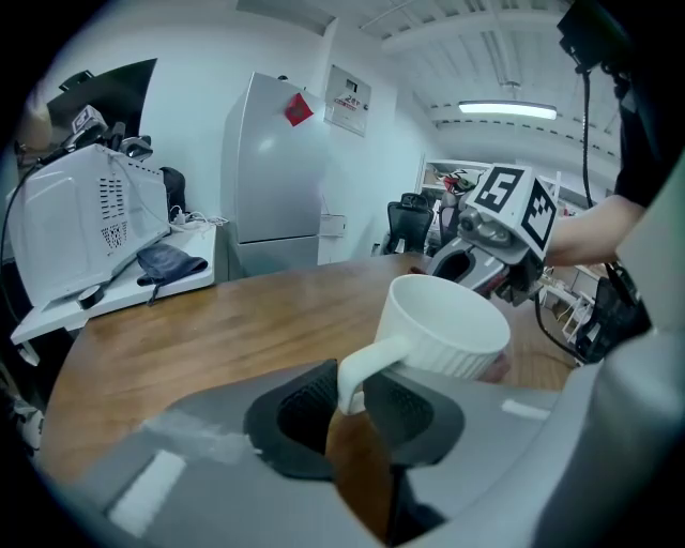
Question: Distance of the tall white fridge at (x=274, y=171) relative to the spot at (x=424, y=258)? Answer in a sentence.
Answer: The estimated distance from the tall white fridge at (x=274, y=171) to the spot at (x=424, y=258) is 80.7 cm.

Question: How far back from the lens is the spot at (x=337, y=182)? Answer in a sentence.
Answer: Seen from the camera, the spot at (x=337, y=182) lies at a depth of 130.6 cm.

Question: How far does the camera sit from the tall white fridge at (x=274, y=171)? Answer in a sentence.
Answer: In this image, the depth of the tall white fridge at (x=274, y=171) is roughly 68.0 cm.

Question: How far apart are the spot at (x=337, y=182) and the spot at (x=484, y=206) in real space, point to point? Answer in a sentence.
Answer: The Euclidean distance from the spot at (x=337, y=182) to the spot at (x=484, y=206) measures 141.5 cm.

